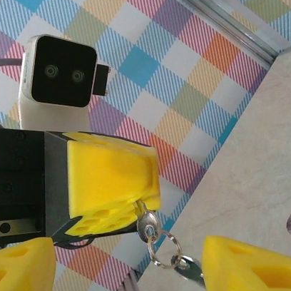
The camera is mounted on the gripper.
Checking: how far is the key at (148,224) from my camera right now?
11.9 centimeters.
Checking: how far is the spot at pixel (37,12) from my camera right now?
71.6 centimeters.
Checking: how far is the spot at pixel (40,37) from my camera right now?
16.0 centimeters.
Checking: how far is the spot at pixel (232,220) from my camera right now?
53.7 centimeters.
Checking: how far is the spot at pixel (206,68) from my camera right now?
82.5 centimeters.
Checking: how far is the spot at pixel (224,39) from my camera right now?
83.5 centimeters.
